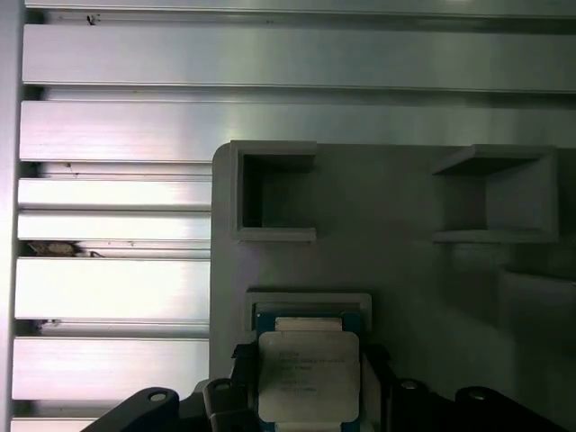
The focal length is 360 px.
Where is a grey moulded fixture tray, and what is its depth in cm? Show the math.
Position in the image: (500, 188)
Opposite edges: (444, 193), (557, 193)
Size in pixels = 557 − 444 = 113 px
Actual size ≈ 4.7 cm
Depth = focal length × actual size / size in pixels = 360 × 4.7 / 113 = 15.0 cm
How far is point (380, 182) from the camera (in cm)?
17.4
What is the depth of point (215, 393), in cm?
10.3
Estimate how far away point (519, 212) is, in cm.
14.9
